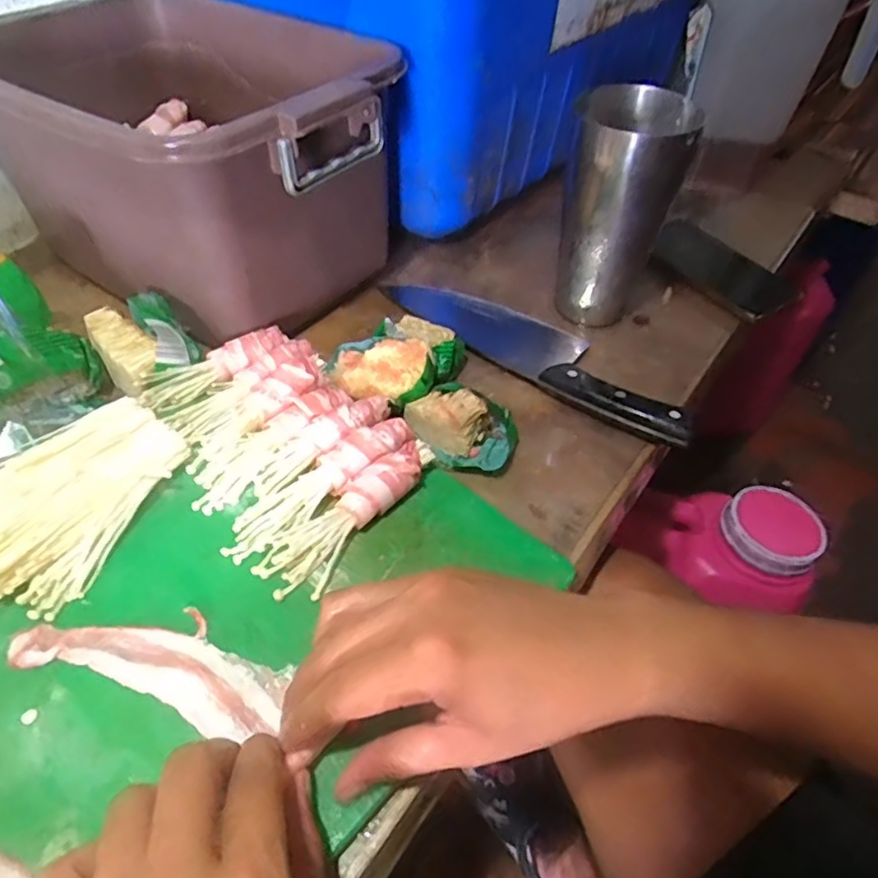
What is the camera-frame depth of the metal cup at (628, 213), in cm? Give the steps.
Edges: (641, 83), (603, 327)
Real size across the view ≈ 20.1 cm
Apparent size = √((641 − 603)² + (327 − 83)²) = 247 px
Focal length ≈ 610 px
Depth = focal length × real size / apparent size = 610 × 20.1 / 247 = 49.6 cm
